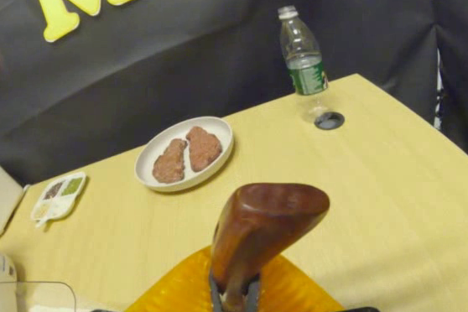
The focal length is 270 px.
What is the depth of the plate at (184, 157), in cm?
52.2
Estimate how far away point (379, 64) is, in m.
0.663
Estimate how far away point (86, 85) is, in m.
0.631
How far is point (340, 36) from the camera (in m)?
0.621
